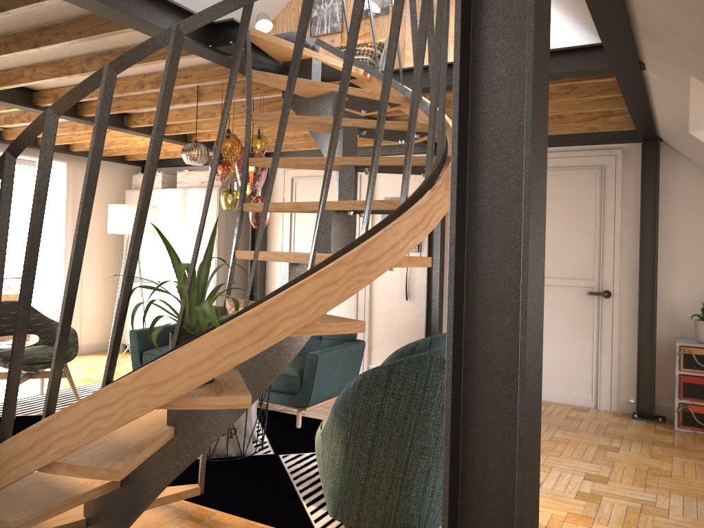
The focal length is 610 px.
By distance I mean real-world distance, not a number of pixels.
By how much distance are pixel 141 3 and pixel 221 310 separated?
1476 mm

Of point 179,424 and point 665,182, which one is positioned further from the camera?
point 665,182

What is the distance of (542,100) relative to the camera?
42.0 inches

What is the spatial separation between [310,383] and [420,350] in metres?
1.29

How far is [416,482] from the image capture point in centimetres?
275

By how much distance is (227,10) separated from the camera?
1982 mm

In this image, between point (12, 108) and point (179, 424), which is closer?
point (179, 424)

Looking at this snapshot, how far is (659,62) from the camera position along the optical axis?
2.93 m

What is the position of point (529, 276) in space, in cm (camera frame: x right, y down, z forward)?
(29, 6, 100)

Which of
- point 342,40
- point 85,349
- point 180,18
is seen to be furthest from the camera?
point 85,349

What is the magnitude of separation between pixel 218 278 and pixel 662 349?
177 inches

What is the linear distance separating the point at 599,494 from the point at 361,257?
2.39 meters

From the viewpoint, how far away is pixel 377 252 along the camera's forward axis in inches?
84.0

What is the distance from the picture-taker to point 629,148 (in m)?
5.35

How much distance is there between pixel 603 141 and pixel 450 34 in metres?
1.88

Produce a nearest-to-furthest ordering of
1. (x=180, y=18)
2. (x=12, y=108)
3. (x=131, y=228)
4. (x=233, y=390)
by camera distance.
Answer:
(x=233, y=390) < (x=180, y=18) < (x=12, y=108) < (x=131, y=228)

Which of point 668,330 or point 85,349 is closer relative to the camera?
point 668,330

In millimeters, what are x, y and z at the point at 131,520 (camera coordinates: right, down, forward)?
(-872, 1116, 2412)

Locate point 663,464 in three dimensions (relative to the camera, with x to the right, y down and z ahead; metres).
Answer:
(2.04, 1.49, 4.00)

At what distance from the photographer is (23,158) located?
6.78m

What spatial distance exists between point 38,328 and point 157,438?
367cm

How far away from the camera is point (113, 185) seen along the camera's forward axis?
25.2 ft

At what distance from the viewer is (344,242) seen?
275cm
